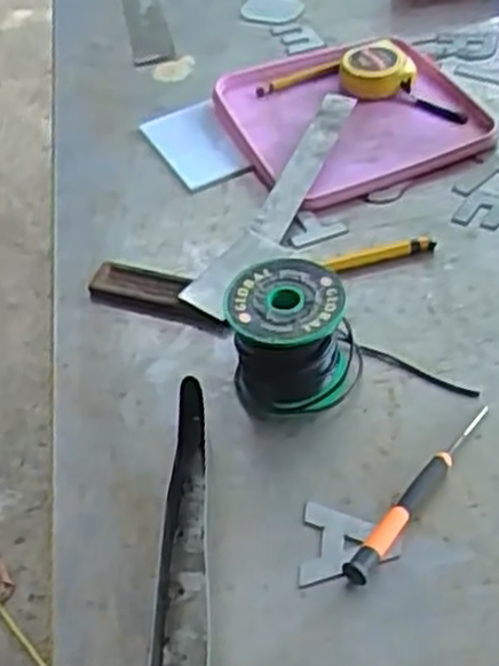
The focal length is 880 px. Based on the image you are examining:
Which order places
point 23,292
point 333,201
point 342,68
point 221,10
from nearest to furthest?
point 333,201, point 342,68, point 221,10, point 23,292

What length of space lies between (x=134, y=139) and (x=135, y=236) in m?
0.126

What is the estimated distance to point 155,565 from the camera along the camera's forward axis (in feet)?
1.544

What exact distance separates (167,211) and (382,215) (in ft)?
0.545

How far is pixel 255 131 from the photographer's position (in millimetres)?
752

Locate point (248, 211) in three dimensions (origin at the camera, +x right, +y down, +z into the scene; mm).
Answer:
(0, -90, 688)

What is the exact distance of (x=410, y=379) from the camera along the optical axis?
55.5 cm

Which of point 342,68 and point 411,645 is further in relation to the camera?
point 342,68

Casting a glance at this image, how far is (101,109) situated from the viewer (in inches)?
32.17

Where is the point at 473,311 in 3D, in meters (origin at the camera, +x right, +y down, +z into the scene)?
(0.150, -0.014, 0.593)

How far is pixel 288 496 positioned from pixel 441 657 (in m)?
0.126

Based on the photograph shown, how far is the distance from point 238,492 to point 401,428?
0.347 feet

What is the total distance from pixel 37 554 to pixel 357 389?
3.221 feet

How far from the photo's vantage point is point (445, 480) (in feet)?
1.616

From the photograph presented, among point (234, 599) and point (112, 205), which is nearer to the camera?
point (234, 599)

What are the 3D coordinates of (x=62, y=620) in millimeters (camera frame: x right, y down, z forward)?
(-99, 152, 455)

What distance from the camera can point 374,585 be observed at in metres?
0.452

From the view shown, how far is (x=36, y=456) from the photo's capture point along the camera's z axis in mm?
1545

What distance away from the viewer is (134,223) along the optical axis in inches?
27.02

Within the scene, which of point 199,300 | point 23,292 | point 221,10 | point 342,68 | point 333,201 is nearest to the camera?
point 199,300

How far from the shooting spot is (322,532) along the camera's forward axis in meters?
0.474

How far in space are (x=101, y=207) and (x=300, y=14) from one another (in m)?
0.339

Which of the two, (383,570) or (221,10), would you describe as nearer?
(383,570)
